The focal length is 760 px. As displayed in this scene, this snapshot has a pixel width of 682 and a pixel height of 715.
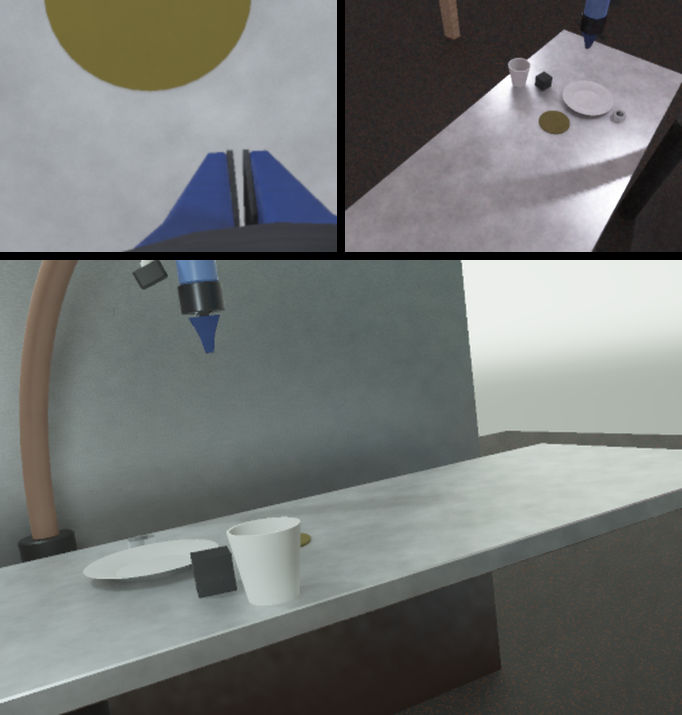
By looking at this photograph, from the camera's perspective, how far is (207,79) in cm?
39.7

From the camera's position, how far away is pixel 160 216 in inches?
17.03

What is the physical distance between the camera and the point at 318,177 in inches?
16.64

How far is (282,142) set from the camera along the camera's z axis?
41.3 cm

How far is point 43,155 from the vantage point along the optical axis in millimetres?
416

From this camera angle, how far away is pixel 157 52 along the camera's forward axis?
0.387 metres

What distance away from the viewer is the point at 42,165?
0.419m
